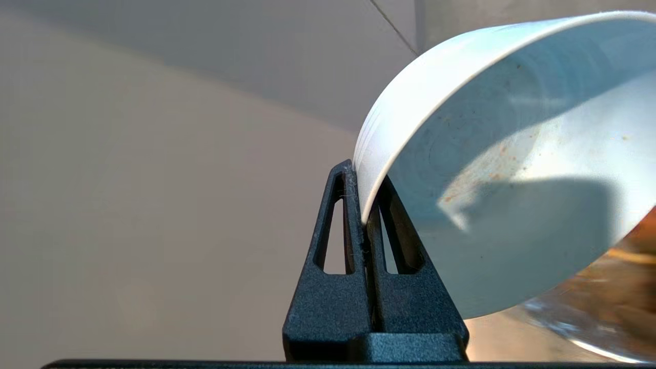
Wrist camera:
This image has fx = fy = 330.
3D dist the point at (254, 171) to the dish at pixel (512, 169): 17.1cm
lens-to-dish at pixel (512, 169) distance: 16.7cm
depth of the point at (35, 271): 14.2cm
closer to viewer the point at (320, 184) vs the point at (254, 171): The point at (254, 171)
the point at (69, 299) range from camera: 15.1cm
